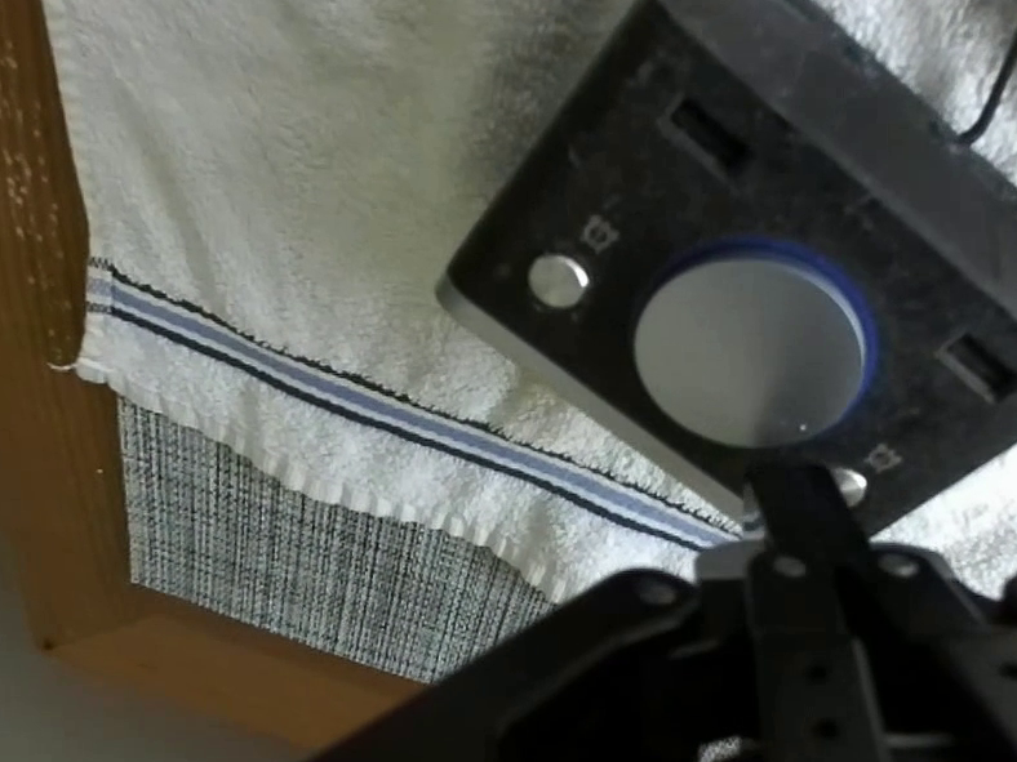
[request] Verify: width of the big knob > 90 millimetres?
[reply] no
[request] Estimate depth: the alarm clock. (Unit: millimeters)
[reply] Somewhere near 147 millimetres.
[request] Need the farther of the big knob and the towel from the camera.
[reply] Probably the towel.
